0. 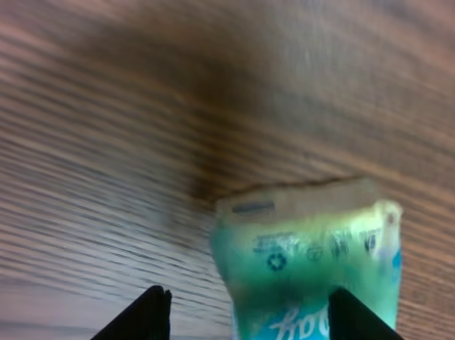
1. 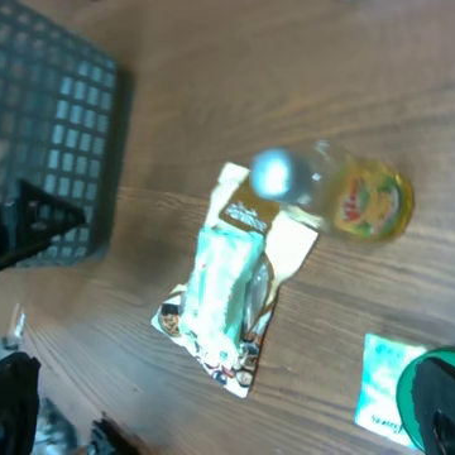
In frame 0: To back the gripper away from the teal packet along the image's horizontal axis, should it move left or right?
left
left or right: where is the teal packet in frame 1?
right
